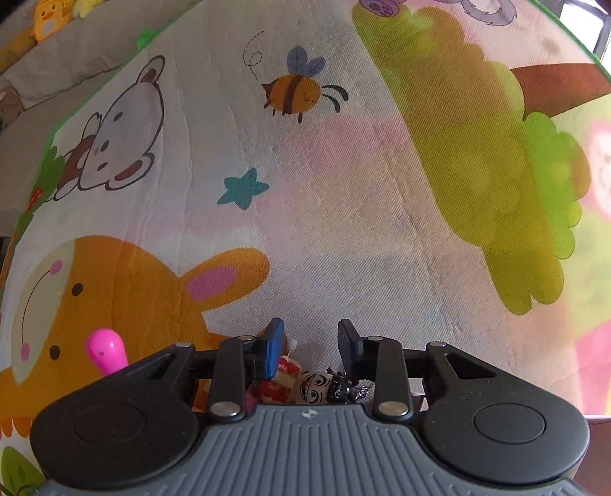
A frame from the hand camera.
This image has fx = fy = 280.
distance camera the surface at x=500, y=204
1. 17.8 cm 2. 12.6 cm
1
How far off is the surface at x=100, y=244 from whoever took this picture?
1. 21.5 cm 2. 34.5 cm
1
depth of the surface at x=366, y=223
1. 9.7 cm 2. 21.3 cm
2
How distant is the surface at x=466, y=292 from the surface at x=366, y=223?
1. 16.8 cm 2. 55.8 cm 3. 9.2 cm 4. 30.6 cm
3
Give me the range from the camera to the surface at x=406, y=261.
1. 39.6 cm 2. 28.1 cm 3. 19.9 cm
3
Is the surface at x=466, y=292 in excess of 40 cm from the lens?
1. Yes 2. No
2
